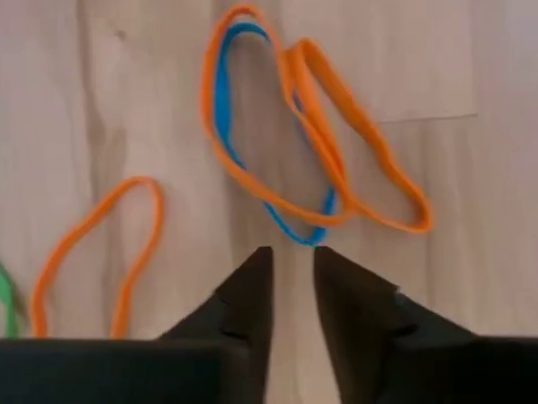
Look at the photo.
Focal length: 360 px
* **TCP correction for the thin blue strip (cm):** left 1.5 / up 7.1
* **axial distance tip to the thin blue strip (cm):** 4.4
